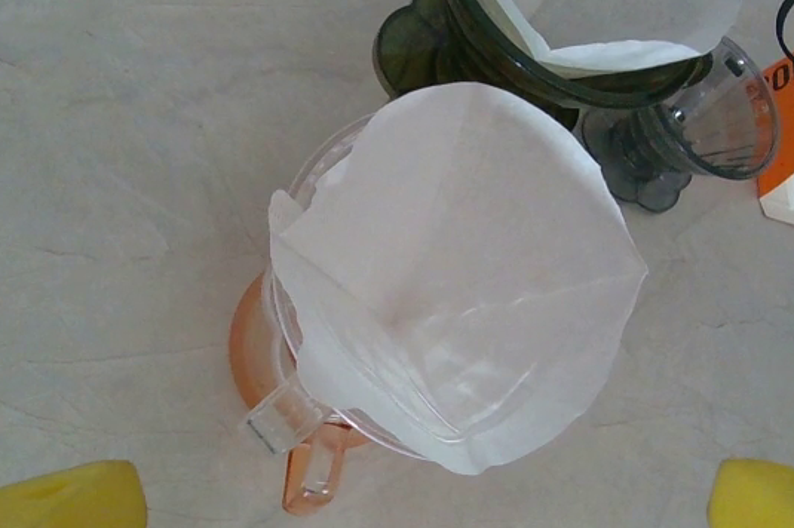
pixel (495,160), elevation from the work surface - 6.6 inches
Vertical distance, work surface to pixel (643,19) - 7.1 inches
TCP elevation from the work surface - 8.6 inches
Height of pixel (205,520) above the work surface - 0.0 inches
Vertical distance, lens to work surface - 12.3 inches
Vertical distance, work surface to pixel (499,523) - 0.0 inches
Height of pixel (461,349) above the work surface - 5.3 inches
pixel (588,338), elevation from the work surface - 6.7 inches
